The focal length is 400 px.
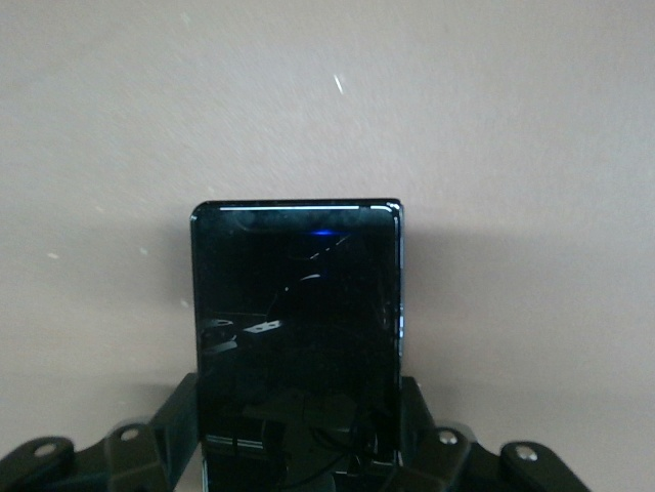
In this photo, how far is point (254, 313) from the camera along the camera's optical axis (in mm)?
134

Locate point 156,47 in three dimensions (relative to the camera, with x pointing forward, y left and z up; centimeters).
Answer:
(13.8, 6.1, 7.0)

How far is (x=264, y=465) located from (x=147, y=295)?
74 millimetres

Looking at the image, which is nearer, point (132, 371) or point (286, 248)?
point (286, 248)

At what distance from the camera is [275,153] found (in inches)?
5.59

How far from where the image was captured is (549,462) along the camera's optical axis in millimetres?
97

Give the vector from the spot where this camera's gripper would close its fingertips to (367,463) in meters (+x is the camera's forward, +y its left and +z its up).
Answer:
(-0.029, -0.024, -0.014)

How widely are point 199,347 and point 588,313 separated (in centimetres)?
14.4

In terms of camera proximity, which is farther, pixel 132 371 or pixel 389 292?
pixel 132 371

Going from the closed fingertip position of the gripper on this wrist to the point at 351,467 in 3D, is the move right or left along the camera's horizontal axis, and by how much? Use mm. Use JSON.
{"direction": "right", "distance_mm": 18}

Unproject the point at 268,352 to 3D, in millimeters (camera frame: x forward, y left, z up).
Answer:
(135, 21, -35)

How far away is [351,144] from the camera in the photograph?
0.465 feet

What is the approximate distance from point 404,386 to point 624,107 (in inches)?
4.99

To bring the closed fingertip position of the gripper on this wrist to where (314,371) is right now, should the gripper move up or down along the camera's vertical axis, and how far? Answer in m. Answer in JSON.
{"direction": "up", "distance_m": 0.018}

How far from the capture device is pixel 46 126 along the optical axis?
0.463ft

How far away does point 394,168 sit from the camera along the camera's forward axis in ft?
0.468

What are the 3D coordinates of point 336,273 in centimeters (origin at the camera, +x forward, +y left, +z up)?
(13.0, -0.2, -0.8)

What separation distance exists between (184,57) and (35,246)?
8.9cm

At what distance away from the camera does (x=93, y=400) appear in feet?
0.499

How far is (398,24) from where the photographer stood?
13.7cm

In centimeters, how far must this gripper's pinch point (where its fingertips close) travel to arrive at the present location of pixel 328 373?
3.7

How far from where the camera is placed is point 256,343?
135 mm

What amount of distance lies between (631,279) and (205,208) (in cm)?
15.7

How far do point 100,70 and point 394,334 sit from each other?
0.137 metres
